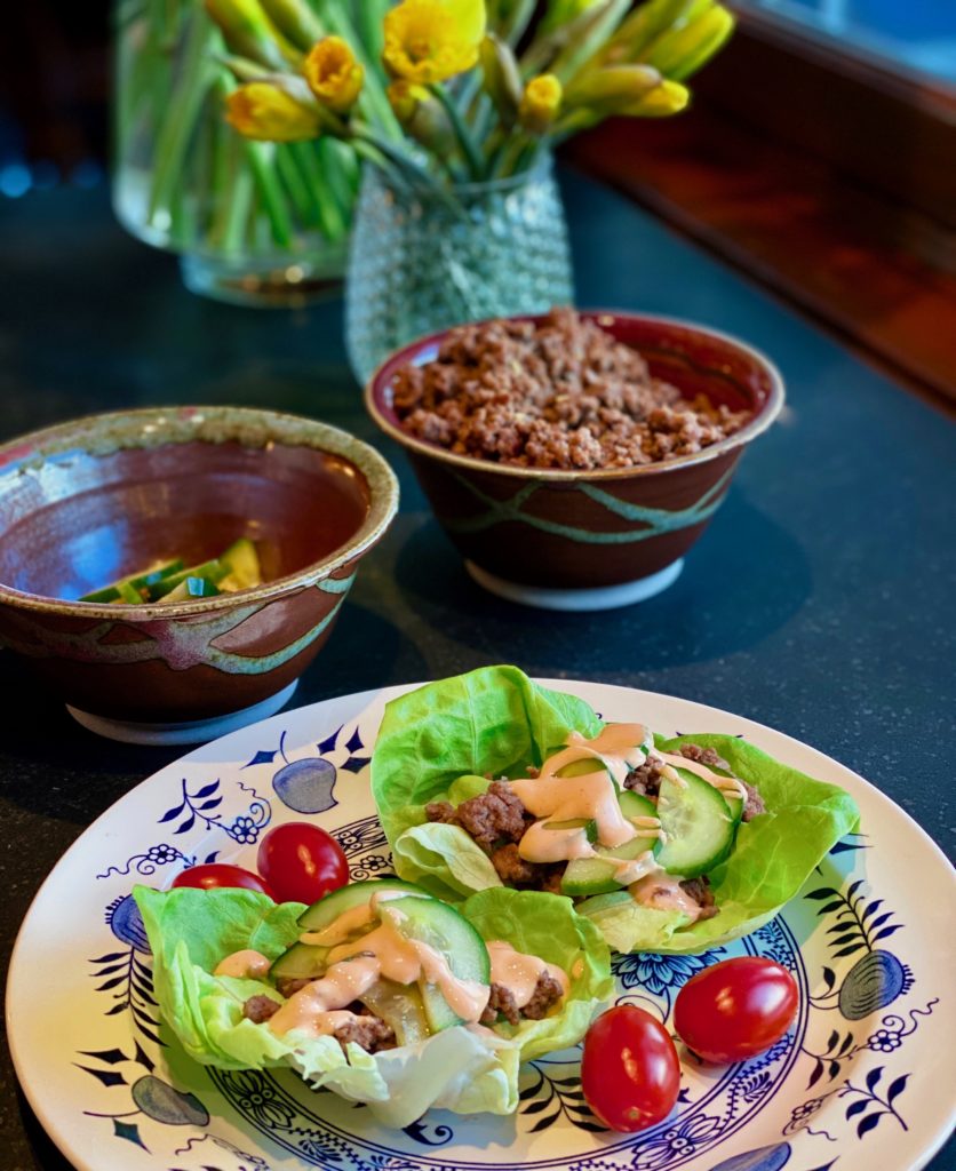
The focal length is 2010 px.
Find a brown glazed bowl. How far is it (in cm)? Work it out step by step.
Pixel: (590, 508)
Opposite edges: (449, 536), (780, 403)
Size in pixels = √((780 - 449)² + (536 - 403)²) = 357 px
Physical size ≈ 12.6 cm
Depth = focal length × physical size / size in pixels = 2010 × 12.6 / 357 = 70.9 cm
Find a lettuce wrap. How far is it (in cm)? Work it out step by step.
Pixel: (523, 737)
Opposite edges: (375, 750), (814, 863)
Size in pixels = √((814 - 375)² + (863 - 750)²) = 453 px
Physical size ≈ 13.6 cm
Depth = focal length × physical size / size in pixels = 2010 × 13.6 / 453 = 60.3 cm
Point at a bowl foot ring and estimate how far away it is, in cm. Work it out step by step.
Pixel: (186, 726)
Opposite edges: (77, 722), (285, 705)
Size in pixels = √((285 - 77)² + (722 - 705)²) = 209 px
Physical size ≈ 6.9 cm
Depth = focal length × physical size / size in pixels = 2010 × 6.9 / 209 = 66.4 cm
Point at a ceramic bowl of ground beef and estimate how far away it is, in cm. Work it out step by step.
Pixel: (576, 446)
Opposite edges: (387, 432), (773, 419)
Size in pixels = √((773 - 387)² + (432 - 419)²) = 386 px
Physical size ≈ 13.8 cm
Depth = focal length × physical size / size in pixels = 2010 × 13.8 / 386 = 71.9 cm
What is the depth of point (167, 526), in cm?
71.9
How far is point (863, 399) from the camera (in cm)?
90.1
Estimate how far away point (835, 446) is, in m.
0.860
